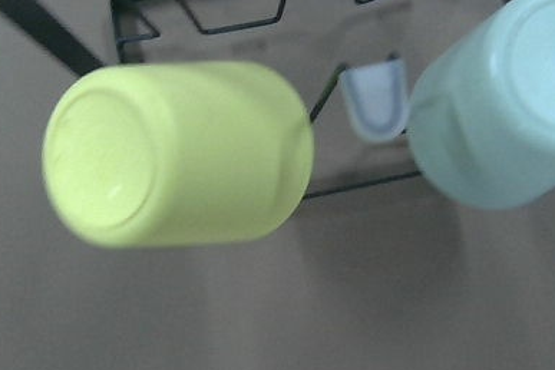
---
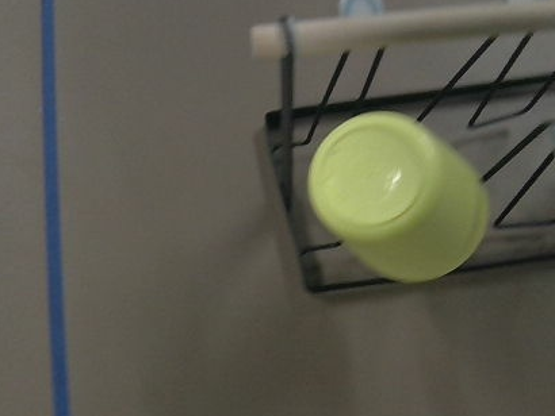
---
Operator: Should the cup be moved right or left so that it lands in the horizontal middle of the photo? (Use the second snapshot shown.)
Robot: left
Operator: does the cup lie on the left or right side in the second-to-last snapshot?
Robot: left
